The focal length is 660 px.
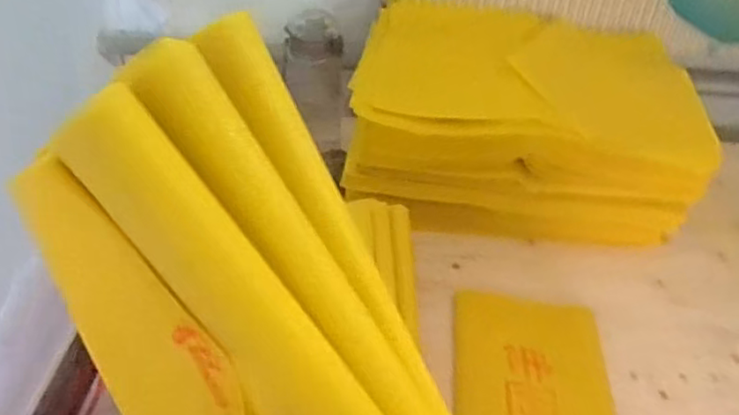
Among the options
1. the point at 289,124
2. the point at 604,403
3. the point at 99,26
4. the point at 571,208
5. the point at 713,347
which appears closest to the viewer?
the point at 289,124

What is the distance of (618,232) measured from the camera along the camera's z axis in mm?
748

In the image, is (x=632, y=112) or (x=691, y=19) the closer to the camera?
(x=632, y=112)

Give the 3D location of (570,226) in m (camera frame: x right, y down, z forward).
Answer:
(0.223, 0.021, 0.748)

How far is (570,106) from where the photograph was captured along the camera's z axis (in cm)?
69.6

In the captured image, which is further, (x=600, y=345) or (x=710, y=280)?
(x=710, y=280)

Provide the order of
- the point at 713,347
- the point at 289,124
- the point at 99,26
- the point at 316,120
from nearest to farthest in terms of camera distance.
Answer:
1. the point at 289,124
2. the point at 713,347
3. the point at 316,120
4. the point at 99,26

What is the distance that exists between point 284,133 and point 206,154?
0.074 ft

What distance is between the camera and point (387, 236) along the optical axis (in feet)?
2.080

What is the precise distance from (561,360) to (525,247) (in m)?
0.163

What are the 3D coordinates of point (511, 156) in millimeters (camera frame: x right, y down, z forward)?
(149, -55, 700)

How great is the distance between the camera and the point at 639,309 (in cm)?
69.8

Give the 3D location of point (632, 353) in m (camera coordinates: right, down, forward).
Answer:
(0.248, 0.138, 0.642)

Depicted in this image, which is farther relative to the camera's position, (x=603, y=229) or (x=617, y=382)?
(x=603, y=229)

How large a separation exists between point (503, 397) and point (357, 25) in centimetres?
61.3

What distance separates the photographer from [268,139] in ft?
0.539

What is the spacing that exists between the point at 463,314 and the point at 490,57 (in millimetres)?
296

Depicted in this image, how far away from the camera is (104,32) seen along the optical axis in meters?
1.004

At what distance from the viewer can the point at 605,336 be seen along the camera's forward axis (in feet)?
2.151

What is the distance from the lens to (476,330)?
2.122 ft

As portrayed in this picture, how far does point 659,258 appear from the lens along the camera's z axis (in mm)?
769

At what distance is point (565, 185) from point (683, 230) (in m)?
0.197

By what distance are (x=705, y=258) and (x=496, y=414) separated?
1.176 ft
